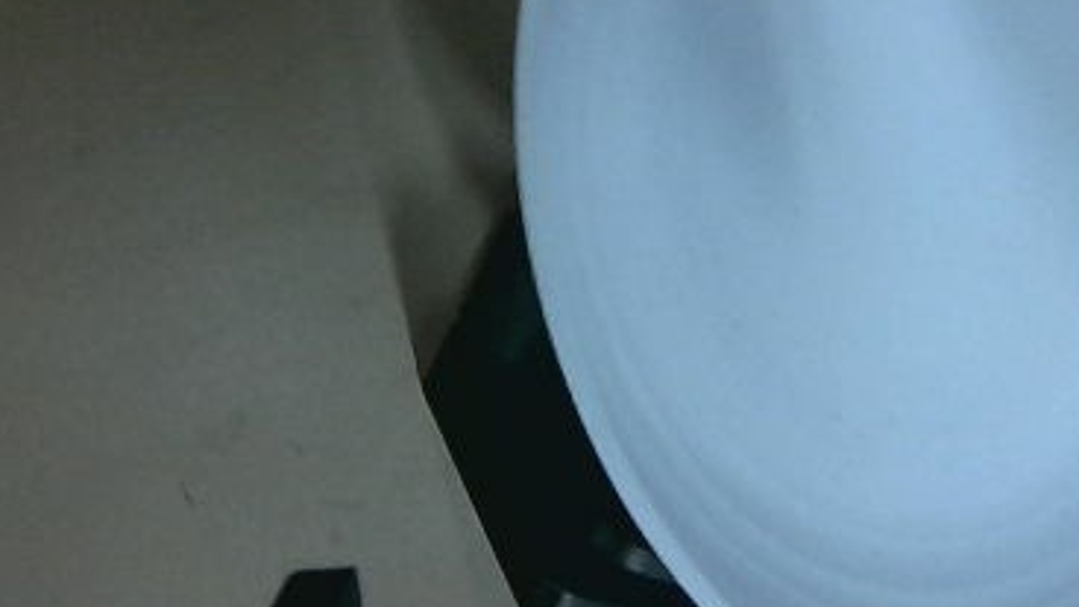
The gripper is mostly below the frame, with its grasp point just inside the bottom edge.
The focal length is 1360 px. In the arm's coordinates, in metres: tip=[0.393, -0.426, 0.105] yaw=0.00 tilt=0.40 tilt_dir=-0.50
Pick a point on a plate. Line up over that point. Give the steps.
Plate: at (957, 136)
Spot straight below the gripper: (512, 240)
Gap right in the picture ≈ 0.088 m
Gap up in the picture ≈ 0.017 m
Picture right, in the arm's axes = (cos(yaw), sin(yaw)) = (cos(0.00), sin(0.00)) = (1.000, 0.000)
Picture up, in the arm's axes = (-sin(yaw), cos(yaw)) = (0.000, 1.000)
Move = gap right · picture right + gap up · picture up = 0.088 · (1.000, 0.000) + 0.017 · (0.000, 1.000) = (0.088, 0.017) m
Goal = tip + move = (0.393, -0.426) + (0.088, 0.017) = (0.481, -0.409) m
Distance to move = √(0.088² + 0.017²) = 0.090 m
Lined up before the move (within 0.02 m)? 0.090 ≥ 0.02, so no
